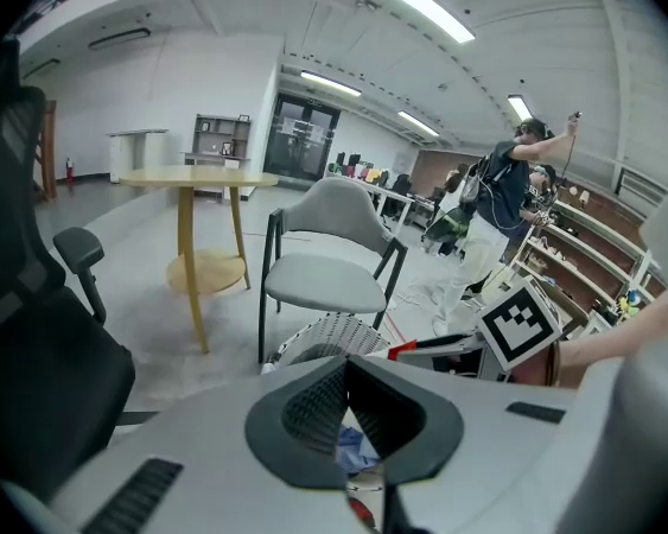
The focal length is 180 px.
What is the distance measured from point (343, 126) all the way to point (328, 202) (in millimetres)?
4893

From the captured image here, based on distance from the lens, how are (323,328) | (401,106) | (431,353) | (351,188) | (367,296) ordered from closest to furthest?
1. (431,353)
2. (323,328)
3. (367,296)
4. (351,188)
5. (401,106)

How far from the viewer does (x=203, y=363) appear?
0.635 meters

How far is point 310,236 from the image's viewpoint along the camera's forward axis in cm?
217.1

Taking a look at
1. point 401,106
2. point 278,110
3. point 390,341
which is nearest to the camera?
point 390,341

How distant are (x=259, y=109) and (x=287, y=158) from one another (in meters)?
2.414

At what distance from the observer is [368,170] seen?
2919mm

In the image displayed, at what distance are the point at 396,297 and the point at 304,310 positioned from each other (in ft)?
2.690

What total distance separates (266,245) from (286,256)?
0.544 ft

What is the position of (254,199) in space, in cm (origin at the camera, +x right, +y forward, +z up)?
(-143.3, 298.1, 120.1)

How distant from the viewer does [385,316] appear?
123.2 cm

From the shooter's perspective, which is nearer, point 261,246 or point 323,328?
point 323,328

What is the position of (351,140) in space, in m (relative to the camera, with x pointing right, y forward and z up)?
(0.471, 4.400, 3.552)

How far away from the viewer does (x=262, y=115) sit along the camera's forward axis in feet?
7.800

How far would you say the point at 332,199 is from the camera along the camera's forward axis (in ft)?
2.641

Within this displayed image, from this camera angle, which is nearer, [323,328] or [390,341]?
[323,328]

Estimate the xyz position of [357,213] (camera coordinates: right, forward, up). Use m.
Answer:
(0.111, 0.818, 0.255)

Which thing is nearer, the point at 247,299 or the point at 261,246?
the point at 247,299

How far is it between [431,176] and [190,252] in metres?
5.785

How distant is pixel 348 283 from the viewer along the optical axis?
676mm

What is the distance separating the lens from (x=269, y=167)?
4478mm

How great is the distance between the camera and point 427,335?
3.827ft

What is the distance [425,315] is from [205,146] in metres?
3.661
